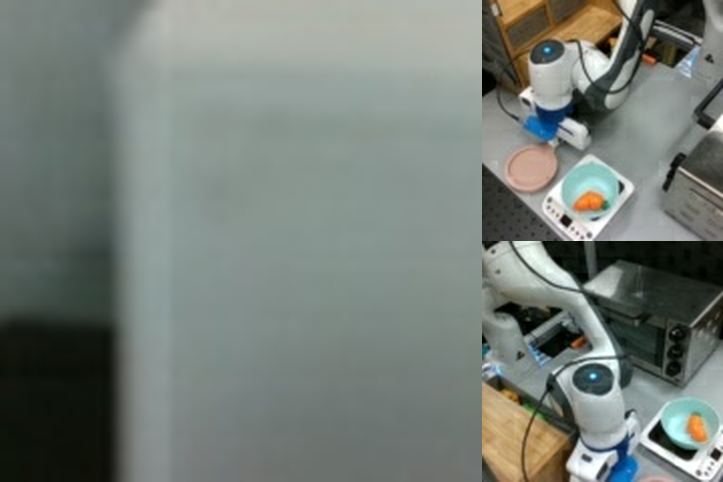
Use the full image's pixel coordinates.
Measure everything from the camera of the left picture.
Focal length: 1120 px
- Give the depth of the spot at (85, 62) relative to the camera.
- 7.2 cm
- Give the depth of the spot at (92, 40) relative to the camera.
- 7.2 cm
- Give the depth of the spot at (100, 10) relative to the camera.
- 7.1 cm
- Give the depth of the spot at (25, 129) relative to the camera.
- 7.3 cm
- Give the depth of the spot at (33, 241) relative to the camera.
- 7.4 cm
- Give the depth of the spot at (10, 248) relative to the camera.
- 7.4 cm
